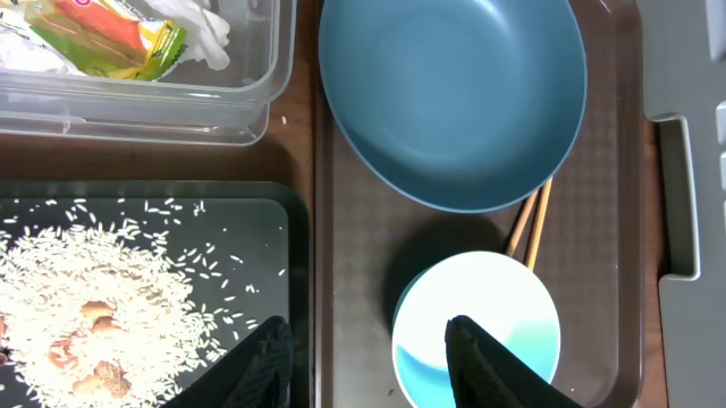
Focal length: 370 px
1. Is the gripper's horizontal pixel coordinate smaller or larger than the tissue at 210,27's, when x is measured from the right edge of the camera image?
smaller
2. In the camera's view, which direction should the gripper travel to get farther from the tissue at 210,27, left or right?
right
